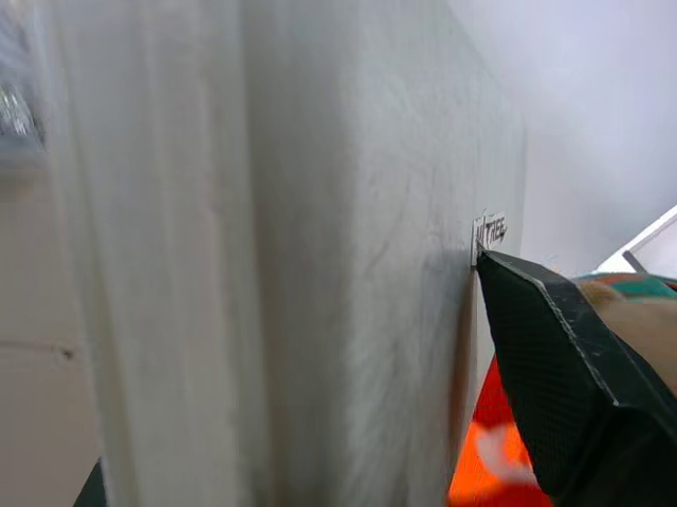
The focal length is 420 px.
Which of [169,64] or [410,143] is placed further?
[410,143]

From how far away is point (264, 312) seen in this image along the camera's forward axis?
0.165ft

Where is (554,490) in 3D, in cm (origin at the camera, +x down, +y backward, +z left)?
(3.8, -6.6, -3.4)

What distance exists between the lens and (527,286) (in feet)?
0.244

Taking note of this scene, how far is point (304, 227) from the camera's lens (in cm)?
5.3

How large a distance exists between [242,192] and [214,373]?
2.2 centimetres

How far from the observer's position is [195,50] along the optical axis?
0.149 ft

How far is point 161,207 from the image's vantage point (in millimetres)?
49

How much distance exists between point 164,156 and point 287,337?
0.085ft

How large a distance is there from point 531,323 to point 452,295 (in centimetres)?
2.1

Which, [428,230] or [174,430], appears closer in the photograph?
[174,430]

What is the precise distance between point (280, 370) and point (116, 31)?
0.044 meters

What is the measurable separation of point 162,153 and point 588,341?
0.064m

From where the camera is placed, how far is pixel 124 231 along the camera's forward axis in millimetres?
50

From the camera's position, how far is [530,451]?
72 mm

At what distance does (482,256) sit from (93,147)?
0.079m

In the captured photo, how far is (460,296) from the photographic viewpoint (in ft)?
0.320

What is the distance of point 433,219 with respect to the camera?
76mm

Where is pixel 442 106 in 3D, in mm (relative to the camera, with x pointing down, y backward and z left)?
(-28, -79, -20)

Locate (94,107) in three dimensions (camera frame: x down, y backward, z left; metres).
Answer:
(-0.017, -0.048, 0.028)
